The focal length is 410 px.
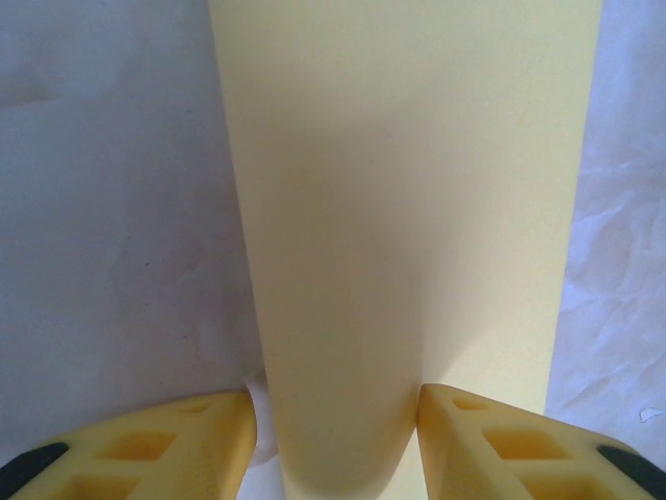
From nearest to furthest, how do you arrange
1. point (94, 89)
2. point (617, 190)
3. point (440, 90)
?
point (94, 89)
point (440, 90)
point (617, 190)

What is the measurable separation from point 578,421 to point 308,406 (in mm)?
111

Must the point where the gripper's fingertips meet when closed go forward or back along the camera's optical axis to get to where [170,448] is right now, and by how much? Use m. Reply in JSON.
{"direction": "back", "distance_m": 0.030}

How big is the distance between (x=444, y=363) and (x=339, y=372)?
0.107 feet

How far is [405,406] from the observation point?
10.4 centimetres

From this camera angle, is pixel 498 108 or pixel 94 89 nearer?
pixel 94 89

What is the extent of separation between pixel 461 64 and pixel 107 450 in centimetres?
9.6

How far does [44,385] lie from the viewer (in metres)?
0.073

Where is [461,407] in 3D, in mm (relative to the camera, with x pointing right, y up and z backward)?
(26, -30, -80)

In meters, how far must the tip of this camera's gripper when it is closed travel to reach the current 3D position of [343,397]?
0.004

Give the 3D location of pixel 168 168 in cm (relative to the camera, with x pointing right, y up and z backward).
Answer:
(-2.7, 1.4, -6.9)

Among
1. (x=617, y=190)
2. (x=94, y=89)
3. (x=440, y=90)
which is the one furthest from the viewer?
(x=617, y=190)

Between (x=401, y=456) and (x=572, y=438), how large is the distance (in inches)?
2.06

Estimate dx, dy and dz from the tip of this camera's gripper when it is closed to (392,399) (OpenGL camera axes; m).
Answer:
(0.016, -0.002, -0.008)

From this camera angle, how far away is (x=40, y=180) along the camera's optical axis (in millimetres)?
63

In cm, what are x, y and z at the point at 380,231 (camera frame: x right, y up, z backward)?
(1.2, 0.5, -8.9)

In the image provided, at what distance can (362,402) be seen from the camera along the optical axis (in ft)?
0.322

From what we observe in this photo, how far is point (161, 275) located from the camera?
0.244 feet

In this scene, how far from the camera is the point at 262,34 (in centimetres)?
6.8

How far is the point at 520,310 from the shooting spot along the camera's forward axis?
0.114m

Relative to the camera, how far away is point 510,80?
0.292ft

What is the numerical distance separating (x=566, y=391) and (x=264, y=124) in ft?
0.432

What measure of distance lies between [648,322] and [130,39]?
0.570ft

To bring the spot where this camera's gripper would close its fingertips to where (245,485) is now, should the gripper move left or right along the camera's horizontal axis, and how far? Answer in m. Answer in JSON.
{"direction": "left", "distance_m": 0.020}

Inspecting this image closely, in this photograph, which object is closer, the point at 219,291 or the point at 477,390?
the point at 219,291

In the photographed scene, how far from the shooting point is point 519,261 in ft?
0.354
